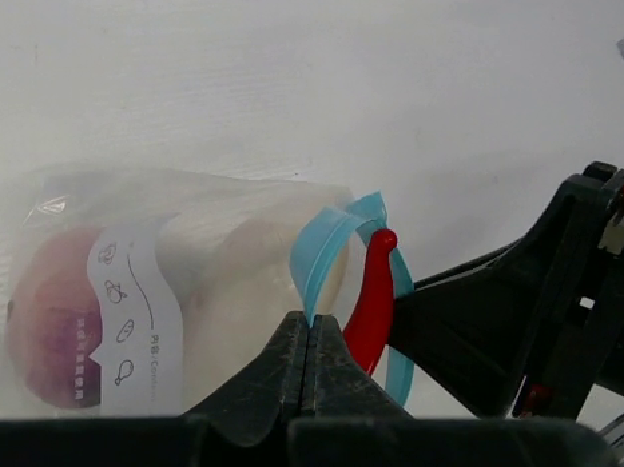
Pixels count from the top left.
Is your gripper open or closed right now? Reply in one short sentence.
My gripper is partly open, with a gap between its fingertips.
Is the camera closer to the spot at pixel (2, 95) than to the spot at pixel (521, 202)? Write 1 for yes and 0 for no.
1
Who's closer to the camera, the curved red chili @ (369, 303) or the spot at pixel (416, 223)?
the curved red chili @ (369, 303)
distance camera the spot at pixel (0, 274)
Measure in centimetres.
26.5 cm
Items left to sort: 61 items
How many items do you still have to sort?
61 items
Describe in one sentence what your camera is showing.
Black gripper fingers are around a curved red object and a blue strip, beside a clear plastic bag with a pinkish round item inside, on a white surface.
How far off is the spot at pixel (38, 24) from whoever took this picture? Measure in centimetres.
29.1 cm
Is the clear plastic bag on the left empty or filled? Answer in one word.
Filled
